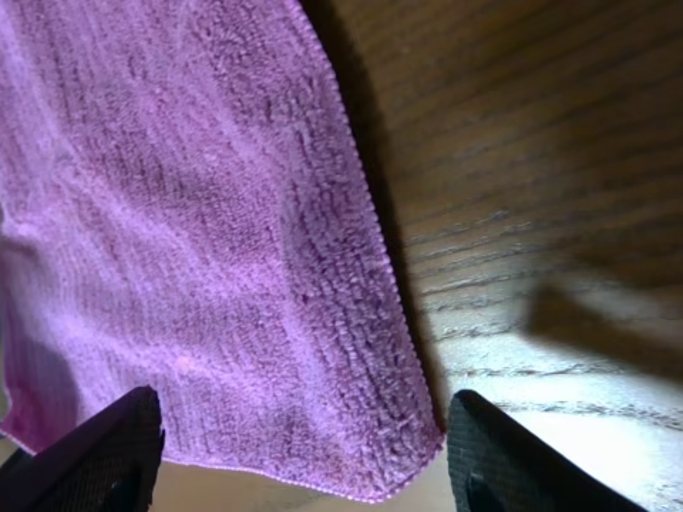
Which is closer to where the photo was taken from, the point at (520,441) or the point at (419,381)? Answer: point at (520,441)
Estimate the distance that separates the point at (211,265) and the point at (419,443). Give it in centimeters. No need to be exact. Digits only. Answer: 9
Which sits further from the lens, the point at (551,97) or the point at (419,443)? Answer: point at (419,443)
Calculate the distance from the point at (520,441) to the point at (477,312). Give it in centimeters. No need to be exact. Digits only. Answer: 4
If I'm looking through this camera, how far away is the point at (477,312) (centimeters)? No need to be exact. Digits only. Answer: 11
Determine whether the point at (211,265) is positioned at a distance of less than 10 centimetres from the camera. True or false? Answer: False.
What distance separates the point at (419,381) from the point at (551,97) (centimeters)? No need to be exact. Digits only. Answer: 7
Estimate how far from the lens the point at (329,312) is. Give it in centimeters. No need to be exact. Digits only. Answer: 12
